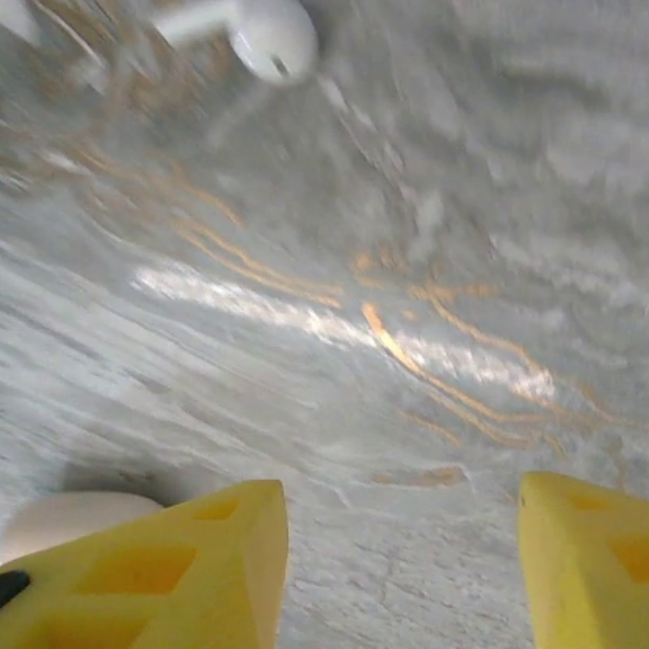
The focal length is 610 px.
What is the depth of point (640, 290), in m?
0.130
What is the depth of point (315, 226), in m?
0.136
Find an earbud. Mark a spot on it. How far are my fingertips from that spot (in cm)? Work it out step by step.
Where the fingertips would meet: at (402, 504), depth ≈ 9.4 cm
Earbud: at (261, 35), depth ≈ 12.2 cm
Ahead = object depth - fingertip depth = 12.2 - 9.4 = 2.8 cm
Right of the fingertips ≈ -2.8 cm
Down from the fingertips ≈ -8.3 cm
Straight-line distance = sqrt(ahead^2 + right^2 + down^2) = sqrt(2.8^2 + (-2.8)^2 + (-8.3)^2) = 9.2 cm
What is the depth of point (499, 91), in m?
0.119
